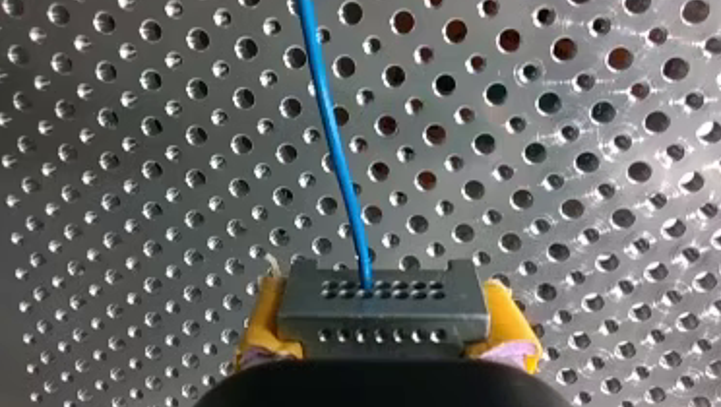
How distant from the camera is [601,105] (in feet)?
0.727

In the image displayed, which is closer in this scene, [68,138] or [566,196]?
[566,196]

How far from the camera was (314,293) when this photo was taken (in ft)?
0.385

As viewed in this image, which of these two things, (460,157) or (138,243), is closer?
(460,157)

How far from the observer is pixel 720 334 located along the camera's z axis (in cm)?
24.5

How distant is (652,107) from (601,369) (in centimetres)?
11.9

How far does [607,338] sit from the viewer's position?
0.255m

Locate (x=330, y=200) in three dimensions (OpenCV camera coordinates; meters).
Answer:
(-0.013, -0.001, 0.257)

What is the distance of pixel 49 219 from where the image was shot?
0.284m

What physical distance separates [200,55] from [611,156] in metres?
0.168

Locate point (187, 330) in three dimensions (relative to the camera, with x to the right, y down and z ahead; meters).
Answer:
(-0.087, 0.064, 0.295)

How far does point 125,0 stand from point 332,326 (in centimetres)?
18.7

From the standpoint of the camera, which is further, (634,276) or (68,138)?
(68,138)

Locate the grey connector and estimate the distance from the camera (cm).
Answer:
(384, 303), 11.3 cm

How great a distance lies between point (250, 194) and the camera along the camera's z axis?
260 mm

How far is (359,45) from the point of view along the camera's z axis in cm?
22.8

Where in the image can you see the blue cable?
[336, 142]

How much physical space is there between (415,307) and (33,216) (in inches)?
9.51

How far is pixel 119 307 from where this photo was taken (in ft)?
0.976
